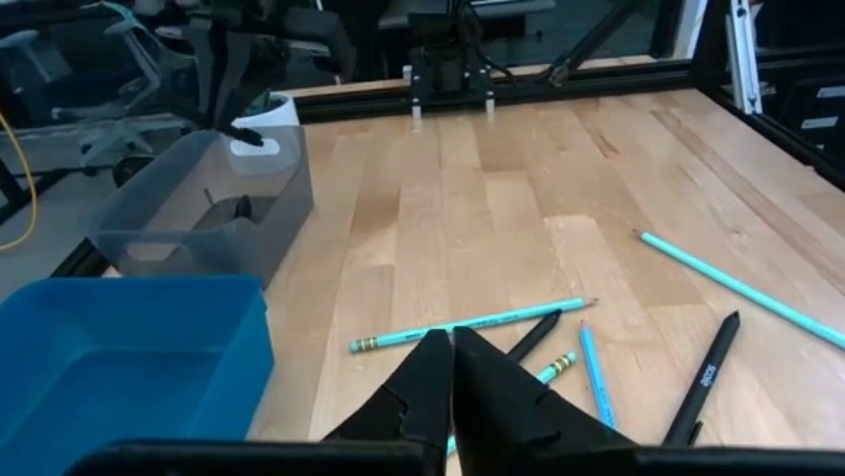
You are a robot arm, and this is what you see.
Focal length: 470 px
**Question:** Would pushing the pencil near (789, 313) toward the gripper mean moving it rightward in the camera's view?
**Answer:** no

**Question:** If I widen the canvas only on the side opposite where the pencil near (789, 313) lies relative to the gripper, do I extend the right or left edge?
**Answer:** left

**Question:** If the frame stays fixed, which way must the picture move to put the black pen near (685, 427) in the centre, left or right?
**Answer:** left

